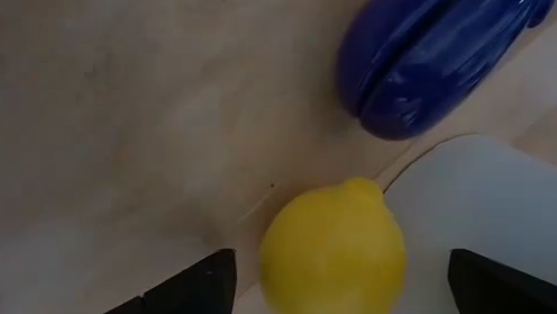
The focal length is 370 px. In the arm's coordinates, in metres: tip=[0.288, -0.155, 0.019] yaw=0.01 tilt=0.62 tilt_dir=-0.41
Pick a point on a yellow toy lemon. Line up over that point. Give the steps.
Yellow toy lemon: pixel (330, 280)
Spot straight below the gripper: (344, 269)
Error right in the picture ≈ -0.011 m
Error up in the picture ≈ 0.008 m, after correcting for the viewing angle (in raw pixels, the point is below the landing spot)
Picture right, in the arm's axes = (cos(yaw), sin(yaw)) = (cos(0.01), sin(0.01)) = (1.000, 0.010)
Picture up, in the arm's axes = (-sin(yaw), cos(yaw)) = (-0.010, 1.000)
Move = error right · picture right + error up · picture up = -0.011 · (1.000, 0.010) + 0.008 · (-0.010, 1.000) = (-0.011, 0.008) m
Target = tip + move = (0.288, -0.155) + (-0.011, 0.008) = (0.277, -0.147) m
Distance to move = √((-0.011)² + 0.008²) = 0.014 m
Already lined up (within 0.02 m)? 0.014 < 0.02, so yes
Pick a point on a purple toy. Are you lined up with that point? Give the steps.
Purple toy: pixel (431, 56)
Spot straight below the gripper: (344, 269)
Error right in the picture ≈ 0.017 m
Error up in the picture ≈ 0.060 m
Picture right, in the arm's axes = (cos(yaw), sin(yaw)) = (cos(0.01), sin(0.01)) = (1.000, 0.010)
Picture up, in the arm's axes = (-sin(yaw), cos(yaw)) = (-0.010, 1.000)
Move = error right · picture right + error up · picture up = 0.017 · (1.000, 0.010) + 0.060 · (-0.010, 1.000) = (0.016, 0.060) m
Target = tip + move = (0.288, -0.155) + (0.016, 0.060) = (0.304, -0.095) m
Distance to move = √(0.016² + 0.060²) = 0.062 m
Lined up (within 0.02 m)? 0.062 ≥ 0.02, so no
